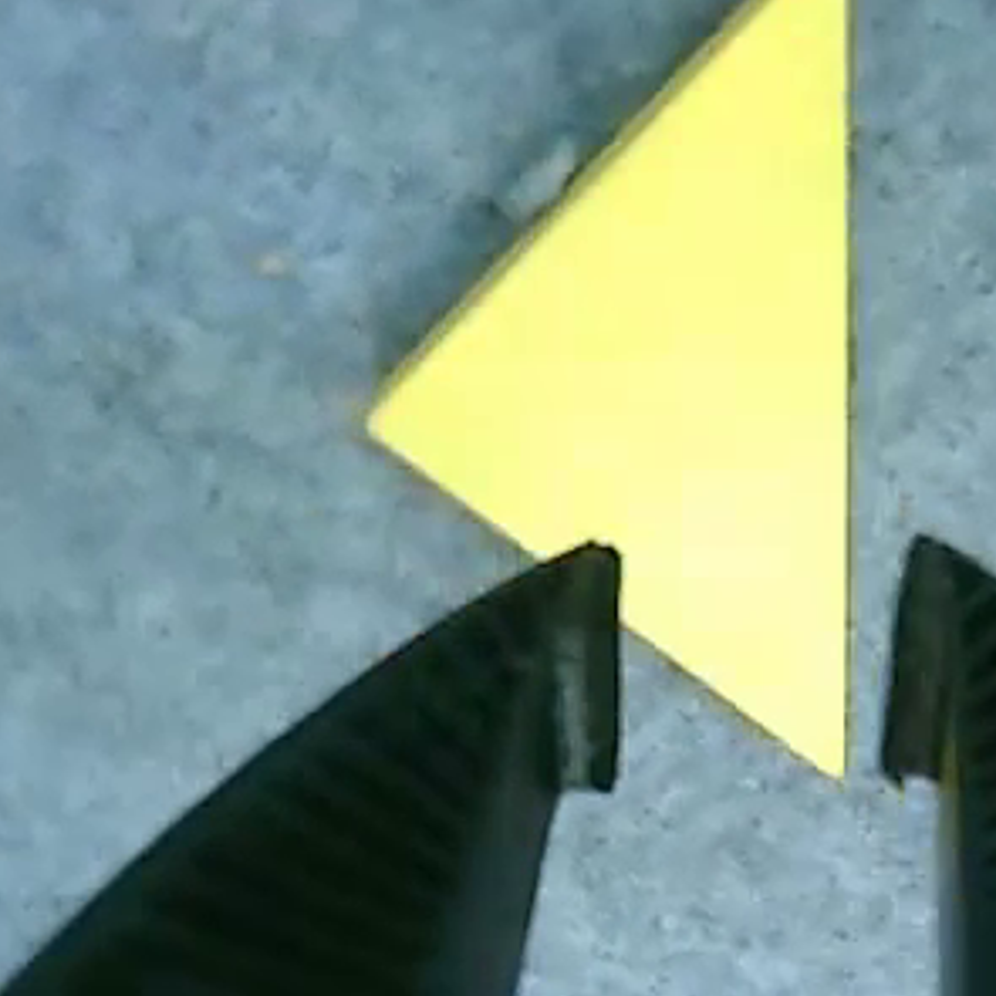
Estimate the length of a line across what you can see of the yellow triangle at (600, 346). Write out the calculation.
Real size ≈ 4.4 cm
Edges: (420, 345), (853, 349)
Size in the image = √((853 − 420)² + (349 − 345)²) = 433 px
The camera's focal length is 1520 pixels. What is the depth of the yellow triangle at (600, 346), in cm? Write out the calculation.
Distance from the camera = focal length × real size ÷ size in the image = 1520 × 4.4 ÷ 433 = 15.4 cm
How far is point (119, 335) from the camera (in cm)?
16.3
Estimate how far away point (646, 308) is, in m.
0.152
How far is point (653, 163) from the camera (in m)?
0.146
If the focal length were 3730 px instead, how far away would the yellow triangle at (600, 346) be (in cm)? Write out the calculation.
Distance from the camera = focal length × real size ÷ size in the image = 3730 × 4.4 ÷ 433 = 37.9 cm
